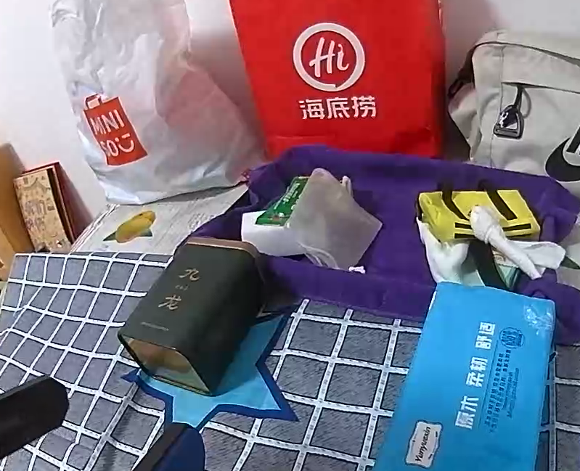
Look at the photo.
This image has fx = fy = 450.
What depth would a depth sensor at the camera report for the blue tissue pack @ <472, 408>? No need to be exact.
The camera is 0.22 m from the blue tissue pack @ <472, 408>.
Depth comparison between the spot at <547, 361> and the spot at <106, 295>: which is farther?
My answer is the spot at <106, 295>.
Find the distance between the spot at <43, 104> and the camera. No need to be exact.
Somewhere near 0.82 m.
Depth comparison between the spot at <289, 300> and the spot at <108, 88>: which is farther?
I'd go with the spot at <108, 88>.
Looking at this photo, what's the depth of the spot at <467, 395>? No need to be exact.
It's roughly 0.23 m from the lens.
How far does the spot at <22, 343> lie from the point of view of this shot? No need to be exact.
The camera is 0.46 m from the spot at <22, 343>.
